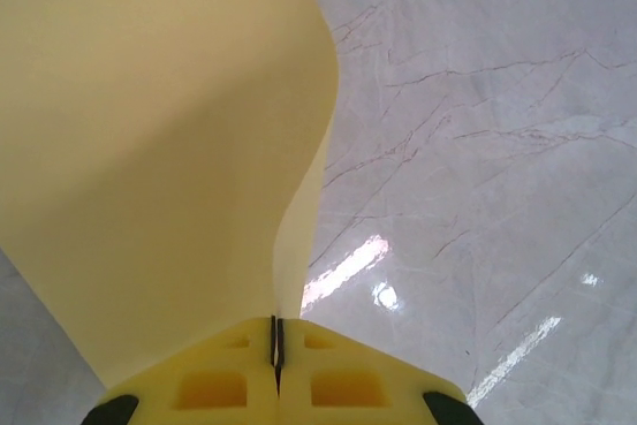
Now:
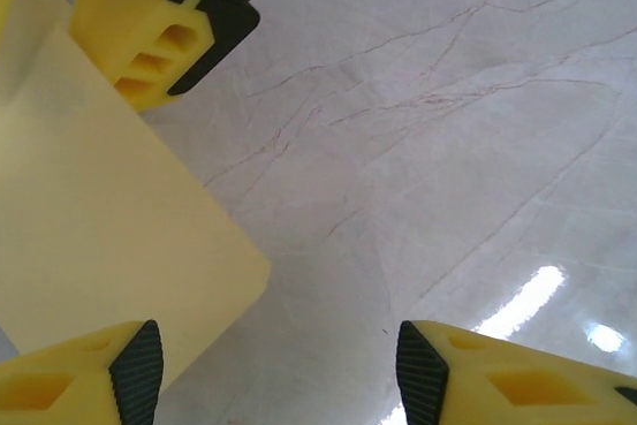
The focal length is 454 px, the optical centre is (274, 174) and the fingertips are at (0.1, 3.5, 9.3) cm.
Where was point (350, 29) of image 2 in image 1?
[485, 39]
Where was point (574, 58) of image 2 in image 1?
[630, 123]
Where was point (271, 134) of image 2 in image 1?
[403, 135]
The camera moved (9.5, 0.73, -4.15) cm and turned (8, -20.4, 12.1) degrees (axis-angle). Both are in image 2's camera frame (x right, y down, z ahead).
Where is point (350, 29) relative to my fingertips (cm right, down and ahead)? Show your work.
Match in image 1: (485, 39)
Lens distortion: small
With the camera's turn undone = (485, 39) rotated by (-8, 20.4, -12.1) degrees = (676, 11)
Disparity in x = 676 - 350 = 326 px
Pixels from centre = 676 - 274 = 402 px
Depth = (focal length × move right - pixels from centre × move ahead) / disparity = (454 × 9.5 - 402 × (-4.15)) / 326 = (4313 - (-1668.3)) / 326 = 5981.3 / 326 = 18.3 cm
Right of the camera = (x - centre x) × depth / focal length = (350 - 274) × 18.3 / 454 = 3.1 cm
Down from the camera = (y - centre y) × depth / focal length = (29 - 174) × 18.3 / 454 = -5.8 cm
Offset = (right, down, depth) - fingertips = (3.1, -5.8, 18.3) - (0.1, 3.5, 9.3) = (3.0, -9.3, 9.0) cm
Is that point where the fingertips would close? no
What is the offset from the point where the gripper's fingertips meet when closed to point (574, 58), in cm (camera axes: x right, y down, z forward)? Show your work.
Match in image 1: (630, 123)
Lens distortion: small
With the camera's turn undone = (630, 123) rotated by (-8, 20.4, -12.1) degrees = (971, 49)
Disparity in x = 971 - 574 = 397 px
Pixels from centre = 971 - 274 = 697 px
Depth = (focal length × move right - pixels from centre × move ahead) / disparity = (454 × 9.5 - 697 × (-4.15)) / 397 = (4313 - (-2892.55)) / 397 = 7205.55 / 397 = 18.2 cm
Right of the camera ≈ 12.2 cm
Down from the camera ≈ -4.7 cm
Offset = (right, down, depth) - fingertips = (12.2, -4.7, 18.2) - (0.1, 3.5, 9.3) = (12.1, -8.2, 8.9) cm
Is that point where the fingertips would close? no
